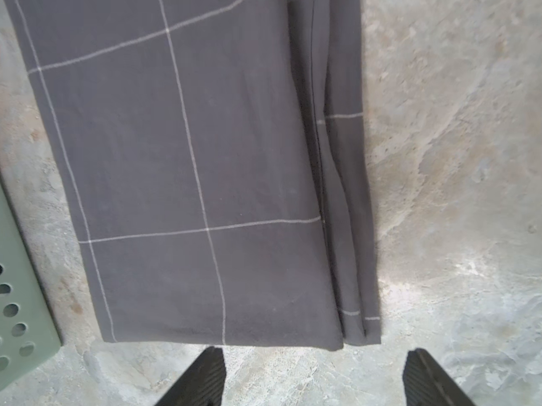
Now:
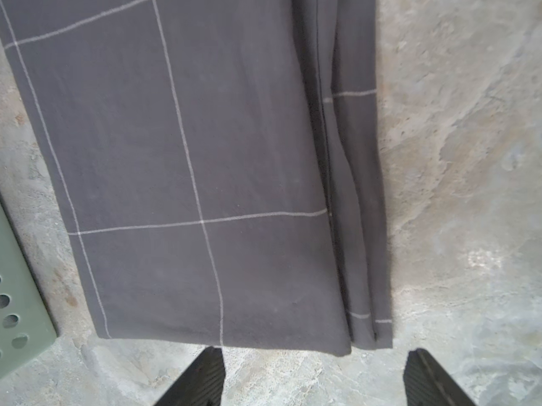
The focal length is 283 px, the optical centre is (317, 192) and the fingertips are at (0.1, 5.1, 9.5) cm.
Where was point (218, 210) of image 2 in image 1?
[222, 219]
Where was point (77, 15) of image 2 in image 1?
[97, 45]
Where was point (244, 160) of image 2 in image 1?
[246, 174]
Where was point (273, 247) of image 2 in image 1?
[272, 251]
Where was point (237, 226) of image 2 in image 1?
[239, 233]
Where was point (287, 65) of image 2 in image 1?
[285, 92]
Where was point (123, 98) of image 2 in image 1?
[137, 118]
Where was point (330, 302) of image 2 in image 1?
[324, 301]
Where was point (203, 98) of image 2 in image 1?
[210, 119]
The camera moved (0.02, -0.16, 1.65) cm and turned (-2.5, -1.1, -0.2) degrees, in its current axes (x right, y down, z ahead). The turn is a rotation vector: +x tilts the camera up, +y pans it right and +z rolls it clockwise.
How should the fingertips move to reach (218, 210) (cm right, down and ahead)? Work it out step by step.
Same point in image 1: (222, 219)
Lens distortion: small
With the camera's turn undone = (222, 219) rotated by (2.5, 1.1, 0.2) degrees = (228, 206)
Parallax in x = 228 - 218 = 10 px
Pixels from centre = 228 - 317 = -89 px
Depth = (focal length * move right - pixels from centre * move ahead) / parallax = (283 * 0.02 - (-89) * 1.65) / 10 = (5.66 - (-146.85)) / 10 = 152.51 / 10 = 15.3 cm
Right of the camera = (x - centre x) * depth / focal length = (218 - 317) * 15.3 / 283 = -5.4 cm
Down from the camera = (y - centre y) * depth / focal length = (210 - 192) * 15.3 / 283 = 1.0 cm
From the fingertips = (right, down, depth) - fingertips = (-5.4, 1.0, 15.3) - (0.1, 5.1, 9.5) = (-5.5, -4.1, 5.8) cm
Between the fingers? no
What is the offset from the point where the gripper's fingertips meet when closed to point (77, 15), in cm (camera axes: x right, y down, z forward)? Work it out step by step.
Same point in image 1: (97, 45)
Lens distortion: small
With the camera's turn undone = (97, 45) rotated by (2.5, 1.1, 0.2) degrees = (101, 31)
Parallax in x = 101 - 77 = 24 px
Pixels from centre = 101 - 317 = -216 px
Depth = (focal length * move right - pixels from centre * move ahead) / parallax = (283 * 0.02 - (-216) * 1.65) / 24 = (5.66 - (-356.4)) / 24 = 362.06 / 24 = 15.1 cm
Right of the camera ≈ -12.8 cm
Down from the camera ≈ -8.8 cm
From the fingertips = (right, down, depth) - fingertips = (-12.8, -8.8, 15.1) - (0.1, 5.1, 9.5) = (-12.9, -13.9, 5.6) cm
Between the fingers? no
